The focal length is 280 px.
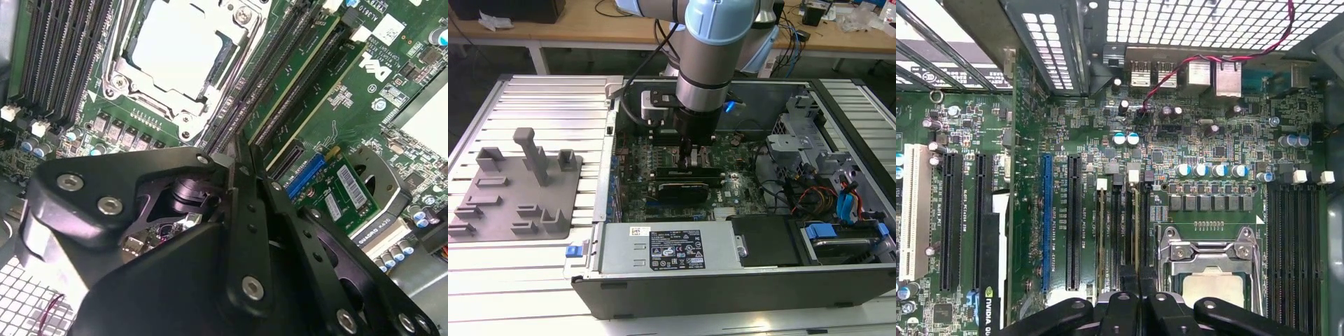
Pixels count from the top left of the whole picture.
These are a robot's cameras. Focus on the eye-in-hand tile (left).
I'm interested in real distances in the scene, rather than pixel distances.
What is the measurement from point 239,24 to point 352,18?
0.184 feet

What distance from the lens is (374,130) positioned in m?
0.18

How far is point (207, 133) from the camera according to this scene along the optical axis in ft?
0.62

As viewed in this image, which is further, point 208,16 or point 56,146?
point 56,146

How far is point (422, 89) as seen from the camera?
16.3 centimetres

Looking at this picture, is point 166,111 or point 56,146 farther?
point 56,146

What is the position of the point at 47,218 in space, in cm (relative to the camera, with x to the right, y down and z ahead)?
(-4.3, 1.3, 6.8)

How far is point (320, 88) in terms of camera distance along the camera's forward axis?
0.15 m

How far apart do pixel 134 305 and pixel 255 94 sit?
0.14 m

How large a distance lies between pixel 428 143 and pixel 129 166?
17.9cm

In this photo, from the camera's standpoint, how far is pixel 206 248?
0.08 metres

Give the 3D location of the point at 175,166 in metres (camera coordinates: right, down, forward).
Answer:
(-0.017, 0.000, 0.103)

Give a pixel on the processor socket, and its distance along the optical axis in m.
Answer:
(178, 49), 0.156 m

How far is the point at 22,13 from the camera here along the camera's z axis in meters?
0.16

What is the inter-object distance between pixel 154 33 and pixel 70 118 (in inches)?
3.28

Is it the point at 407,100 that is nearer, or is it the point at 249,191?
the point at 249,191

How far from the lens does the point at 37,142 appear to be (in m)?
0.20

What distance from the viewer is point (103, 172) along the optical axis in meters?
0.08
